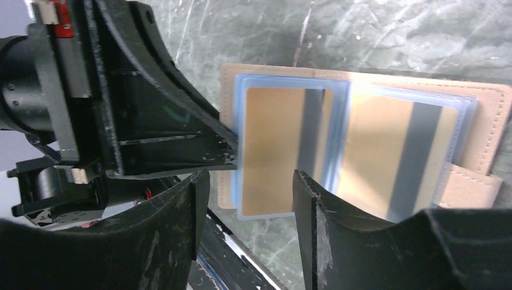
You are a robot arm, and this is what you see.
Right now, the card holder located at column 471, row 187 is 0.111 metres from the gripper tips.
